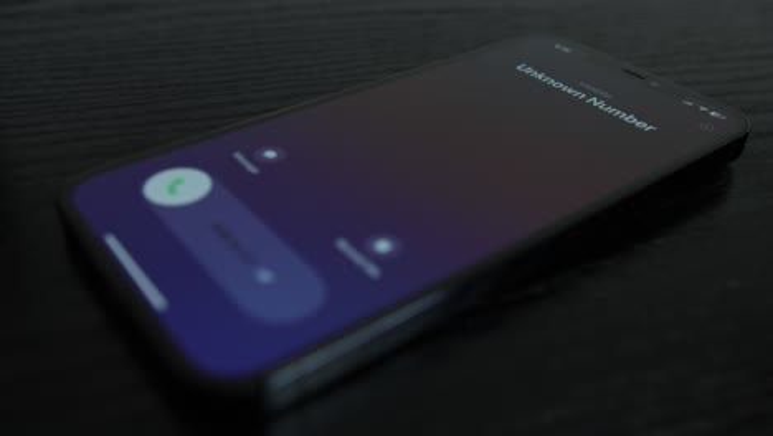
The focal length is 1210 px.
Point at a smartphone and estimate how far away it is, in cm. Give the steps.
Pixel: (379, 205)
Opposite edges: (106, 289), (716, 101)
Size in pixels = sqrt((716 - 106)**2 + (289 - 101)**2) = 638 px
Physical size ~ 13.0 cm
Depth = focal length * physical size / size in pixels = 1210 * 13.0 / 638 = 24.7 cm
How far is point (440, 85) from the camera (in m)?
0.29
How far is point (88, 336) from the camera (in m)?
0.22
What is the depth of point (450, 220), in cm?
24.1
